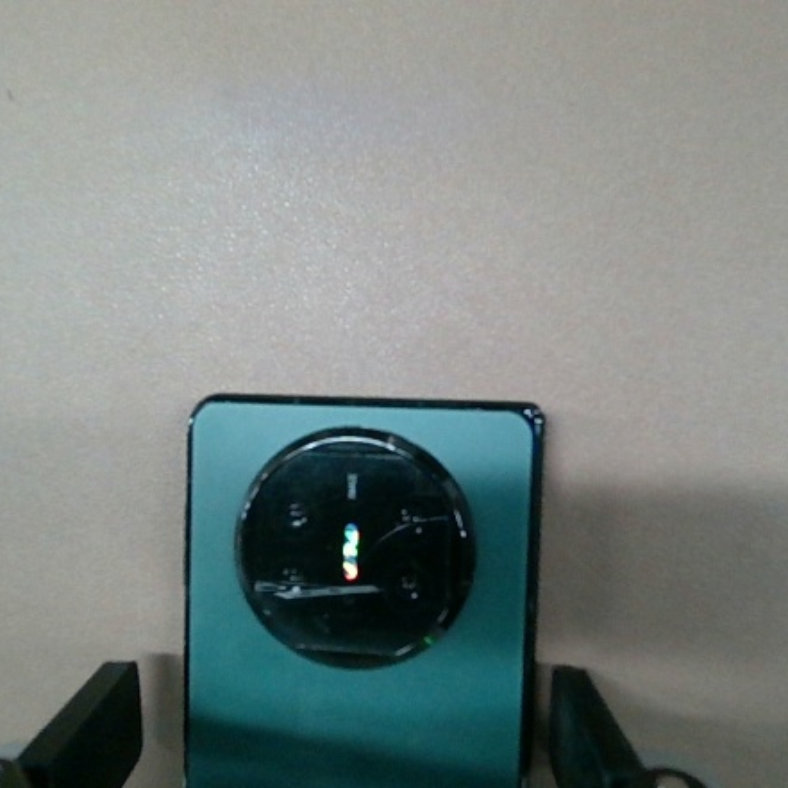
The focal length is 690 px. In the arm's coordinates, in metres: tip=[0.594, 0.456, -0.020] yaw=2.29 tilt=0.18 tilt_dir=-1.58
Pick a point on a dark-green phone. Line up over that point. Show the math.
Dark-green phone: pixel (356, 715)
Where the gripper would land: (350, 683)
Gap right in the image ≈ 0.006 m
Gap up in the image ≈ 0.002 m
Image right, in the arm's axes = (cos(yaw), sin(yaw)) = (cos(2.29), sin(2.29)) = (-0.659, 0.752)
Image up, in the arm's axes = (-sin(yaw), cos(yaw)) = (-0.752, -0.659)
Move = gap right × image right + gap up × image up = 0.006 × (-0.659, 0.752) + 0.002 × (-0.752, -0.659) = (-0.005, 0.003) m
Target = tip + move = (0.594, 0.456) + (-0.005, 0.003) = (0.589, 0.459) m
Length of the move = √((-0.005)² + 0.003²) = 0.006 m
Lined up to begin with (within 0.02 m)? 0.006 < 0.02, so yes
